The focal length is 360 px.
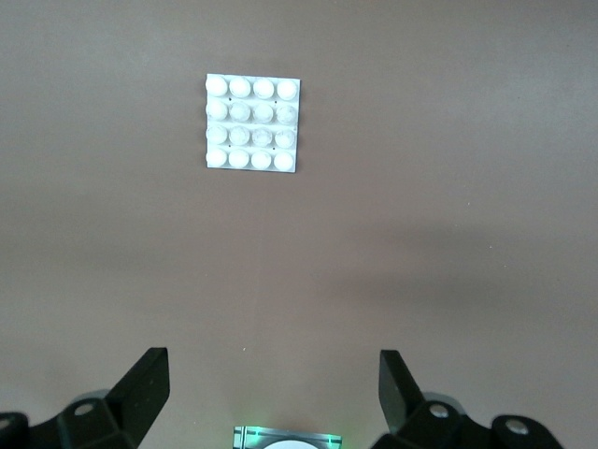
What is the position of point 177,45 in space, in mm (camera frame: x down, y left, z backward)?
(-246, 169, -488)

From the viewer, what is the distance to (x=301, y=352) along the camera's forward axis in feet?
1.976

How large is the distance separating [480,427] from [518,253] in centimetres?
52.8

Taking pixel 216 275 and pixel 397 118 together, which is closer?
pixel 397 118

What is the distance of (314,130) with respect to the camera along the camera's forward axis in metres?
0.514

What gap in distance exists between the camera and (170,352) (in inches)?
23.86

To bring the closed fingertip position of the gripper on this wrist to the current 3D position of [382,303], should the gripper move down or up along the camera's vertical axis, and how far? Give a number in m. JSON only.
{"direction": "down", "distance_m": 0.064}

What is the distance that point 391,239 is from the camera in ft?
1.810

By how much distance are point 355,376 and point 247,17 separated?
0.574 metres

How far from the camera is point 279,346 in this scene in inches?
23.64

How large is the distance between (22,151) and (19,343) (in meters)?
0.326

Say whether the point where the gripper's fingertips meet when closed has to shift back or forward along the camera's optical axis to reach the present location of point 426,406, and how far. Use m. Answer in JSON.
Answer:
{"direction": "back", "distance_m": 0.059}

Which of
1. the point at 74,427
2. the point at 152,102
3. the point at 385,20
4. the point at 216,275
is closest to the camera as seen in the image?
the point at 74,427

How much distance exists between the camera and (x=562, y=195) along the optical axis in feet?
1.741

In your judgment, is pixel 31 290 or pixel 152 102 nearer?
pixel 152 102

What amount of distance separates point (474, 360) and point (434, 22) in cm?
52.2

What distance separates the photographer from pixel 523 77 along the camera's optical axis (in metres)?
0.491

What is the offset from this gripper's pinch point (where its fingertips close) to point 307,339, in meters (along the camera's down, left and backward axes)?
(0.127, -0.022, -0.432)

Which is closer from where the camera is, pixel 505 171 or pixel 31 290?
pixel 505 171

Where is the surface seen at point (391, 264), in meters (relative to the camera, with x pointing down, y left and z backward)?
(0.059, -0.139, -0.562)

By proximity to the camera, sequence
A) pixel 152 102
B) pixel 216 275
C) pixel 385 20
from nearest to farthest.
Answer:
1. pixel 385 20
2. pixel 152 102
3. pixel 216 275

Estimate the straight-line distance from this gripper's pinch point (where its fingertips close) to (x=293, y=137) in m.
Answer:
0.397

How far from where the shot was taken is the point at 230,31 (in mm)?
483

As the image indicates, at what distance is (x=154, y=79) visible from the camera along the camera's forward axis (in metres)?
0.500

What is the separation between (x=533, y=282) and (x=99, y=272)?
2.254 feet

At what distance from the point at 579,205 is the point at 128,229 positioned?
2.239 ft

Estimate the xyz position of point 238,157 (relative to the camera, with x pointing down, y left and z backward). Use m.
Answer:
(-0.099, 0.090, -0.522)
